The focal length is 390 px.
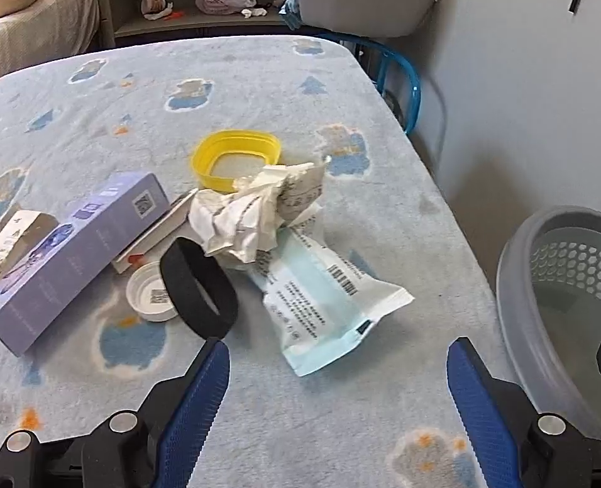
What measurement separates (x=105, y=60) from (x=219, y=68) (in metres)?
0.214

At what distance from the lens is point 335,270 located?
0.211 metres

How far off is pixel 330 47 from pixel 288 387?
535mm

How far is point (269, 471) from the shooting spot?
0.167m

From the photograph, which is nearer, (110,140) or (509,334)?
(509,334)

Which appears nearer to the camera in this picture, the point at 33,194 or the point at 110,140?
the point at 33,194

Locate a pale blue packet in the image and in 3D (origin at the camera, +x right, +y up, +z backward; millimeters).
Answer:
(330, 305), at (16, -33, -202)

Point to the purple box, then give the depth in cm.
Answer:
[75, 261], 21.0 cm

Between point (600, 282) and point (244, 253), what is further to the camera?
point (600, 282)

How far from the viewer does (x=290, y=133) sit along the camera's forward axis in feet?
1.212

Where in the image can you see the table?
[336,456]

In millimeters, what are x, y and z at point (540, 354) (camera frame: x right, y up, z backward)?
(135, -63, -182)

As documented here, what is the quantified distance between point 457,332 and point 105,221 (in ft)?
0.769

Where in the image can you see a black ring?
(201, 293)

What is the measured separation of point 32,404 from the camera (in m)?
0.175

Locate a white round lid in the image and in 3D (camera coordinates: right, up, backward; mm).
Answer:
(151, 291), at (-97, -30, -236)

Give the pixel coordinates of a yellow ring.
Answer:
[237, 159]

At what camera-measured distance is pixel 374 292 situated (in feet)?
0.677

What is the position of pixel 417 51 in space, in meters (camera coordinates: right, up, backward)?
(0.328, 0.565, -0.991)

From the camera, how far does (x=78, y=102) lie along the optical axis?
0.417 m

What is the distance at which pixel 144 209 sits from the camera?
0.248m

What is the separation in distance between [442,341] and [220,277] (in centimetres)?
14.0

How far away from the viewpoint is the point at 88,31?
3.825ft
